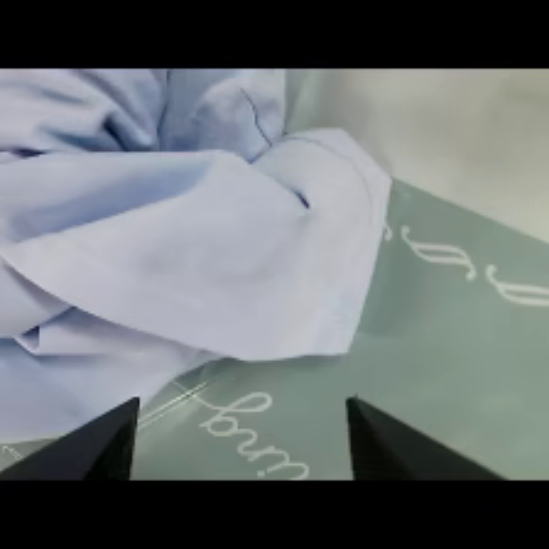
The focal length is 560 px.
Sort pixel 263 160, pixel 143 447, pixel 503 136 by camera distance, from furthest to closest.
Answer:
pixel 143 447 → pixel 263 160 → pixel 503 136

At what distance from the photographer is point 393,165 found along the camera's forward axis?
0.705ft

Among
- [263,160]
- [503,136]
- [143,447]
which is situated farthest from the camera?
[143,447]

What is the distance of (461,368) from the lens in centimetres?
21.8

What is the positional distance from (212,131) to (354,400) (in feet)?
0.432

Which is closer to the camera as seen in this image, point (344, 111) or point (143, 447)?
point (344, 111)

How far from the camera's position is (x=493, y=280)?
0.207 meters

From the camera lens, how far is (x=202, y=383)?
278 mm

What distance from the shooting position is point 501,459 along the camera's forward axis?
21.8cm

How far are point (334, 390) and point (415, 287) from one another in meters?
0.058

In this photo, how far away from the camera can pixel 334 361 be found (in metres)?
0.243

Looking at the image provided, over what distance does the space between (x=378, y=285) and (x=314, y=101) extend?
7.8 centimetres

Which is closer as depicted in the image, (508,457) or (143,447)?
(508,457)

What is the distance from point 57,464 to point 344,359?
137 mm

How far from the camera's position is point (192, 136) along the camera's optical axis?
251 millimetres

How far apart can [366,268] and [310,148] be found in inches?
2.12

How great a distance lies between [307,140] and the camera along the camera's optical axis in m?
0.229

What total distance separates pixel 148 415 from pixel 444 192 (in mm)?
183

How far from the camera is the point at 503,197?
0.199m

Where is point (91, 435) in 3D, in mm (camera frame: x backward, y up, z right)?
(-158, -36, -41)

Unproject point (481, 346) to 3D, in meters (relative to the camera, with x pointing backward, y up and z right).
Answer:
(-0.213, -0.016, 0.092)

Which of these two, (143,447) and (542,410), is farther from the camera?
(143,447)

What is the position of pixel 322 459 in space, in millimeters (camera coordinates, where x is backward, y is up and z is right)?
(-255, -70, 38)
